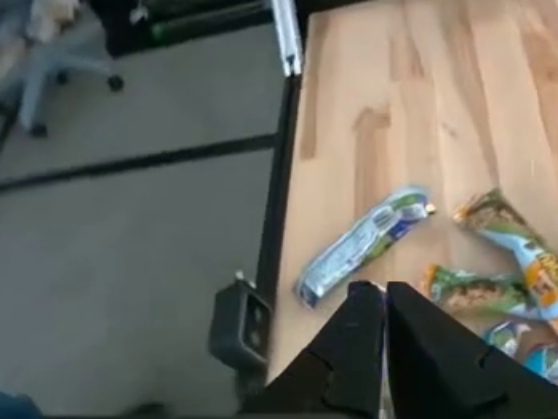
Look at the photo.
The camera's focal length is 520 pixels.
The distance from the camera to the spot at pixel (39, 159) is 7ft.
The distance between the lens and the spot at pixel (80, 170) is 7ft.
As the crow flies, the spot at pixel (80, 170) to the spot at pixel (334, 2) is 5ft.
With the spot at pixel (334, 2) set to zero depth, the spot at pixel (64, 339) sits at 3ft.
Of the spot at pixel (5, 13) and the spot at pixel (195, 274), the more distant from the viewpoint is the spot at pixel (5, 13).
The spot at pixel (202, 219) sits 5ft from the camera.
